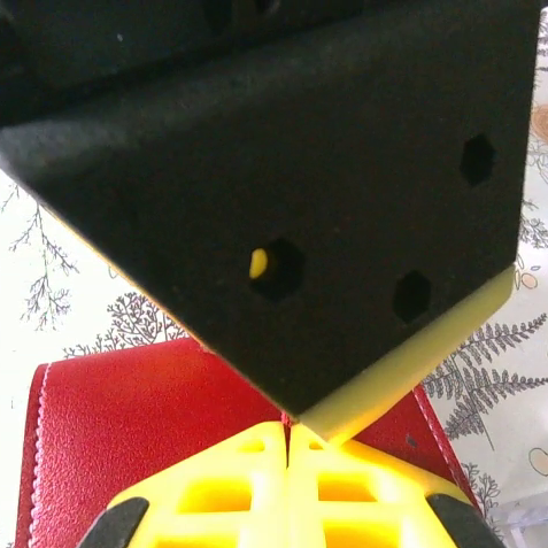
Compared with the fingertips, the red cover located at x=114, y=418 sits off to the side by 1.4 inches left.
